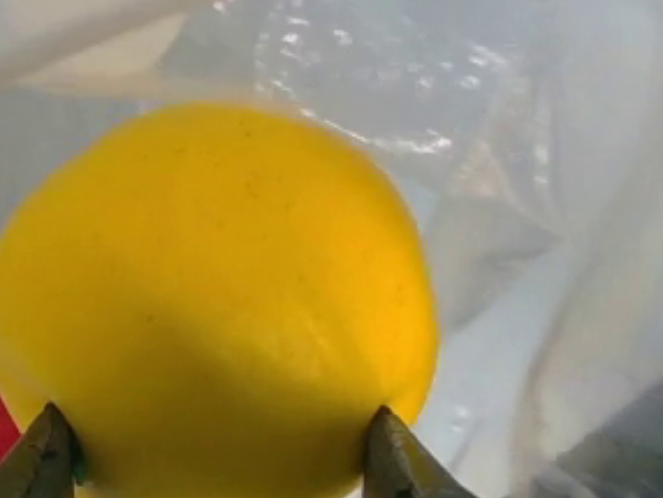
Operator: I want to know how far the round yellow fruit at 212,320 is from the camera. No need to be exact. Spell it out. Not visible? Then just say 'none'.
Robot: twelve centimetres
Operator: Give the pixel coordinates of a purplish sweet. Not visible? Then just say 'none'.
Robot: none
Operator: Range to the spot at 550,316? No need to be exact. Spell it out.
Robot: thirty-two centimetres
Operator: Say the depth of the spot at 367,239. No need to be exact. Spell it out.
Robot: fourteen centimetres
